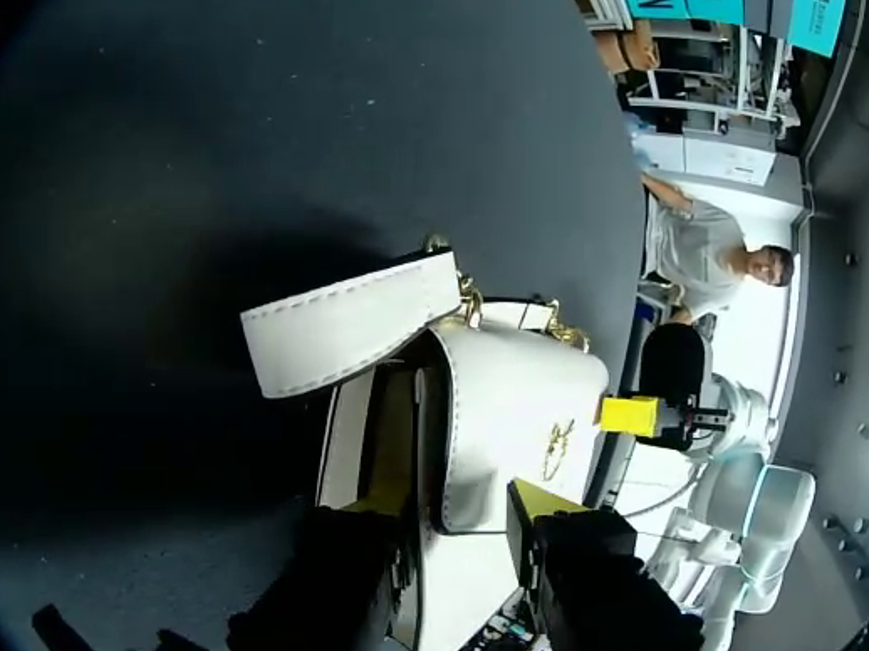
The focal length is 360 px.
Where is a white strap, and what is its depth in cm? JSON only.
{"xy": [309, 341], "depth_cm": 6.0}
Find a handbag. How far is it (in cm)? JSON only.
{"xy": [467, 393], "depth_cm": 10.1}
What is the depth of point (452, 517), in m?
0.10
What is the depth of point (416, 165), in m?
0.12
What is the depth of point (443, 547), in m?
0.10
